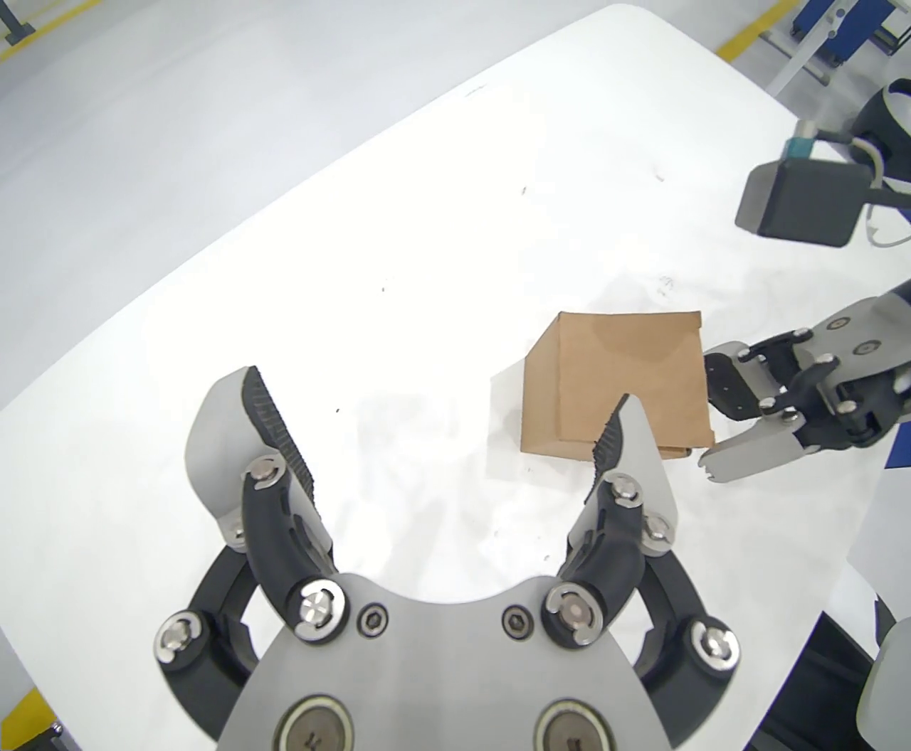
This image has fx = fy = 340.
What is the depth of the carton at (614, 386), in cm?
21.6
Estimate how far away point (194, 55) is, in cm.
128.6
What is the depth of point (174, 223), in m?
1.085
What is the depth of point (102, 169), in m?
1.108
